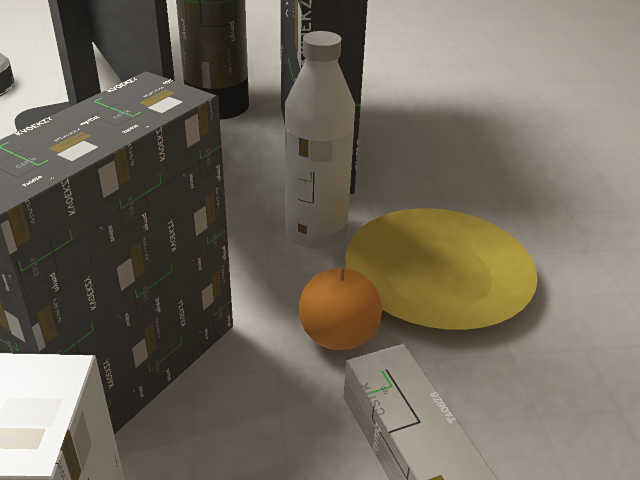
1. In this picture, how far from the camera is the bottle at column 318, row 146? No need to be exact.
580mm
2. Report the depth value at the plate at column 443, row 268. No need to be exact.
620mm
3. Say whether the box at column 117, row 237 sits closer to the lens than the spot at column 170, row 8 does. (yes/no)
yes
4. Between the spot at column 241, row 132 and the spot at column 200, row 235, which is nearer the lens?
the spot at column 200, row 235
